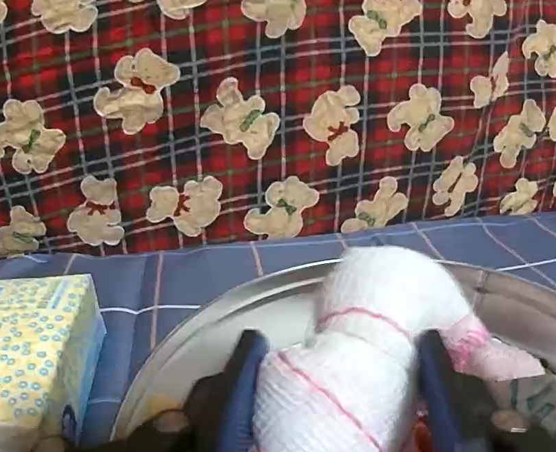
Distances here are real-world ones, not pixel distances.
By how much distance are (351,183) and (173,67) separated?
0.214 metres

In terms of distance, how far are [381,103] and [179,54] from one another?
202mm

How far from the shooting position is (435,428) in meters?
0.081

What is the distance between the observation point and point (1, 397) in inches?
6.19

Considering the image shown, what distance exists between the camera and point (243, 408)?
9.2cm

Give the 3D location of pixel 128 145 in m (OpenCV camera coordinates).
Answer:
(-0.135, -0.071, 0.356)

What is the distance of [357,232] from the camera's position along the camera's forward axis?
1.465ft

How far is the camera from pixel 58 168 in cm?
34.5

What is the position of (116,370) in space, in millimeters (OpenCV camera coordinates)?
(-110, 94, 255)

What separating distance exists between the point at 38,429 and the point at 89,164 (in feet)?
0.838

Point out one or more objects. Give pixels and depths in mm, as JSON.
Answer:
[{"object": "rolled white cloth", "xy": [345, 405], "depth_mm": 91}, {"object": "boxy yellow tissue pack", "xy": [14, 371], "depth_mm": 174}, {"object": "round metal basin", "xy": [187, 350], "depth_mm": 191}]

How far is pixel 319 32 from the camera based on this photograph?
35.7 centimetres

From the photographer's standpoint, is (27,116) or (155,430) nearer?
(155,430)

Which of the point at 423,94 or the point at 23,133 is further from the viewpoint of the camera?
the point at 423,94

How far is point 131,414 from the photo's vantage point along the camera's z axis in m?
0.143

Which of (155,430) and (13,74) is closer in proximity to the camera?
(155,430)

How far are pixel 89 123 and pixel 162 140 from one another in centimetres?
6.9

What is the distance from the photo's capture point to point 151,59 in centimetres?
32.7
